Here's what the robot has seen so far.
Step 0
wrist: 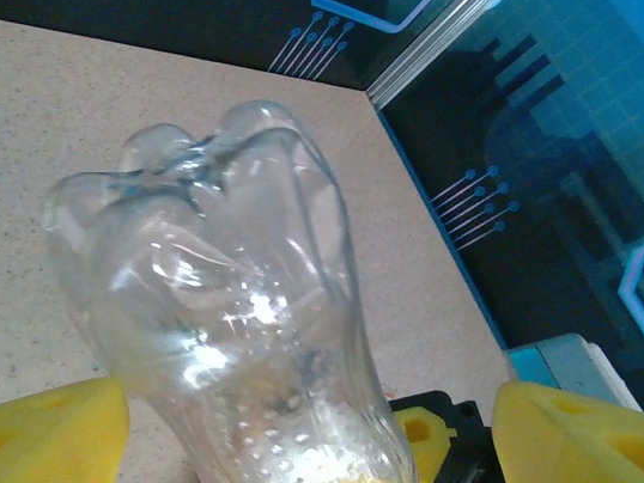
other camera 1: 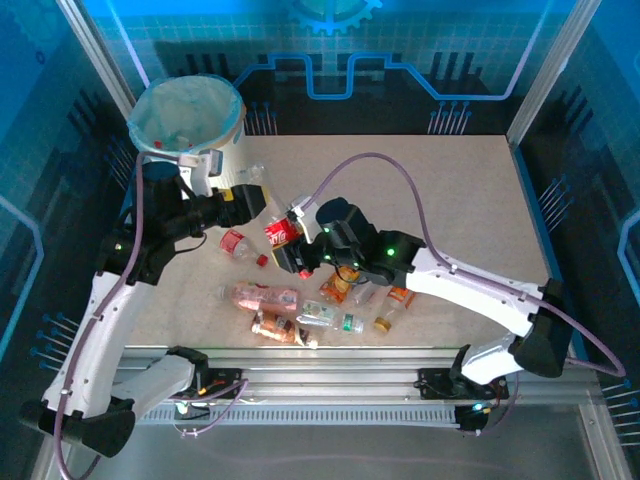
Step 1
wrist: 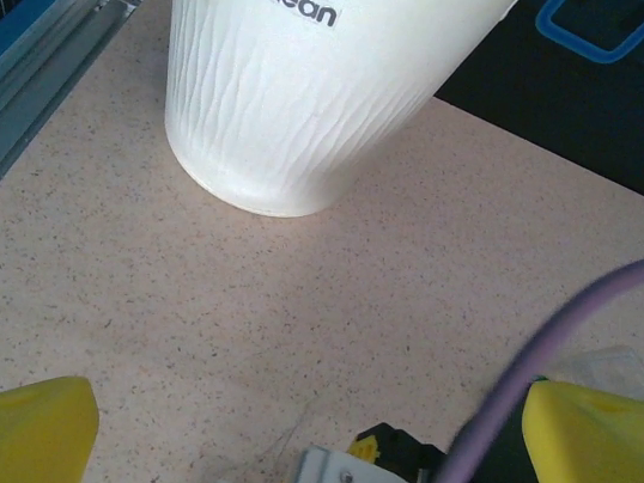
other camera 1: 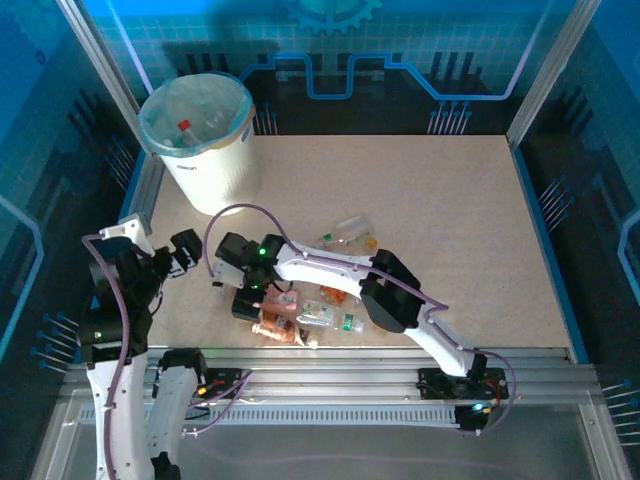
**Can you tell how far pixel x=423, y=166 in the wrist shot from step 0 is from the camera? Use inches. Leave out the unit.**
37.1

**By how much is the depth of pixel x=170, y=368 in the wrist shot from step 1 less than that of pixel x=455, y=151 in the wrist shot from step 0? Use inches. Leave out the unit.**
20.9

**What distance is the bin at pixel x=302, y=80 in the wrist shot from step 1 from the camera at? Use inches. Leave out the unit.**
12.1

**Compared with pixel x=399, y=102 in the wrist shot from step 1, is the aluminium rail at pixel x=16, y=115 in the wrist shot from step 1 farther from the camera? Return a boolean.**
True

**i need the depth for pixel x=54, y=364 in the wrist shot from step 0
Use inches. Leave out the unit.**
15.2

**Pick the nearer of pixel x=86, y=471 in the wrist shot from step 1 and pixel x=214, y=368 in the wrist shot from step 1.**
pixel x=86, y=471 in the wrist shot from step 1

